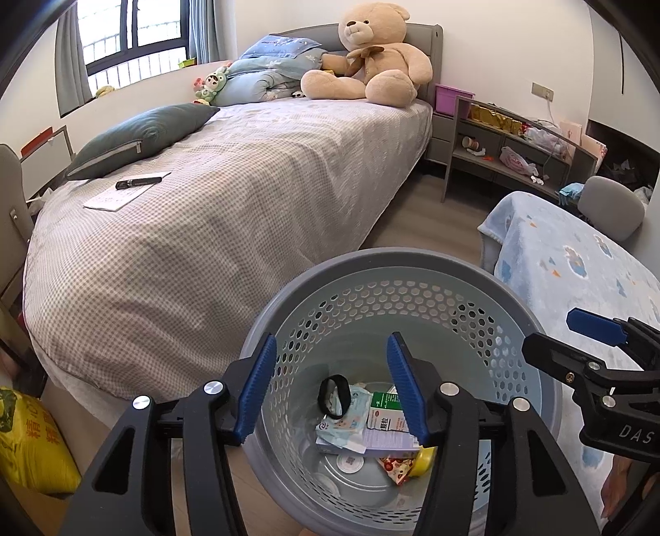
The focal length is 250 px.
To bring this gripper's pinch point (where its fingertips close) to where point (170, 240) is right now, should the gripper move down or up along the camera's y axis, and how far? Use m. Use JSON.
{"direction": "up", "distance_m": 0.084}

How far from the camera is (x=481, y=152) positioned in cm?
106.8

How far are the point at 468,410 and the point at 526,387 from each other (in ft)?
0.58

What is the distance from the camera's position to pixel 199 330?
32.7 centimetres

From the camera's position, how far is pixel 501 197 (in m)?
1.30

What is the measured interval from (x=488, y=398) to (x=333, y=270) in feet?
0.75

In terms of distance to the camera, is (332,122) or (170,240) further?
(332,122)

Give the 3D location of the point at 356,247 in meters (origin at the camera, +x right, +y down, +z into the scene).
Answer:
(0.078, -0.108, 0.793)

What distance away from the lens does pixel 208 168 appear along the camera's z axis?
326mm

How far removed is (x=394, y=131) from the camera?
767mm

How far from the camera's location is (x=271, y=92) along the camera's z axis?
1.14 metres

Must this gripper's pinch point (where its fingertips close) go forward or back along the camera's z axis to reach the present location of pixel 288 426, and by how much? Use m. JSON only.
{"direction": "forward", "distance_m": 0.078}

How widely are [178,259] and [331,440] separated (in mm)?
298

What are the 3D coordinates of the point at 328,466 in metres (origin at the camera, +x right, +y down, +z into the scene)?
(-0.004, 0.277, 0.307)

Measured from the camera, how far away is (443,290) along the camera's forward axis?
10.02 inches

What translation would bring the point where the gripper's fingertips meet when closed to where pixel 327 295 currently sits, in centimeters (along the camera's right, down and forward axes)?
(-0.4, -2.1, 11.8)

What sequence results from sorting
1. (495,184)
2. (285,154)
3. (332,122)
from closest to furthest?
(285,154) < (332,122) < (495,184)

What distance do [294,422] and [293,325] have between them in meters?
0.11

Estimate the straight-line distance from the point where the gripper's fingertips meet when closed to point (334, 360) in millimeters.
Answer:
192

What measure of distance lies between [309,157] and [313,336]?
0.34 metres

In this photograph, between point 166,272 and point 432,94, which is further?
point 432,94

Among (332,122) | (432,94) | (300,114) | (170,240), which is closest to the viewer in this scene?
(170,240)

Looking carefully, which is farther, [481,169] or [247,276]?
[481,169]

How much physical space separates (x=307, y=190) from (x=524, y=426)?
47.8 cm

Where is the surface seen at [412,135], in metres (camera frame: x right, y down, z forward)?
(0.361, -0.651, 0.952)

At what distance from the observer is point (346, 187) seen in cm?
58.9

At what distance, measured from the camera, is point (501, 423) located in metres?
0.06
